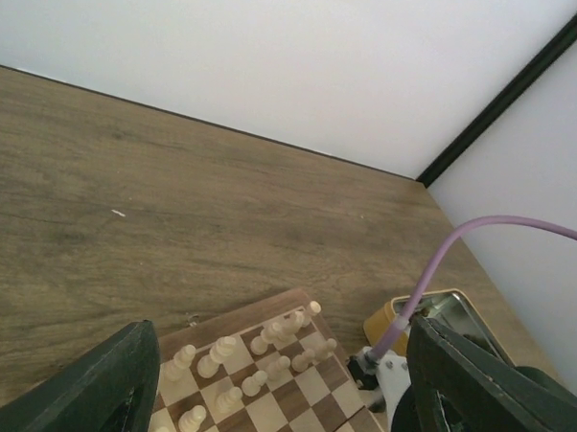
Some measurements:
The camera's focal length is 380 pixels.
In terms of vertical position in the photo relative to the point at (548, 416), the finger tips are further up.
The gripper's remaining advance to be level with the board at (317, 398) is 7 inches.
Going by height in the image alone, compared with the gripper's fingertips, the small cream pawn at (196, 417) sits lower.
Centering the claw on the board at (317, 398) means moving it 1 inch right and 10 inches down.
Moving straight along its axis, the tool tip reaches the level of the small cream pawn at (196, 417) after 4 inches.
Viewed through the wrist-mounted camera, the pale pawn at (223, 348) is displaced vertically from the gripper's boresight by 6 inches down.
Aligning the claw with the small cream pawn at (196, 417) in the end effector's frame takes 3 inches left and 7 inches down.
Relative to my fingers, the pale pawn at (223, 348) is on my left.
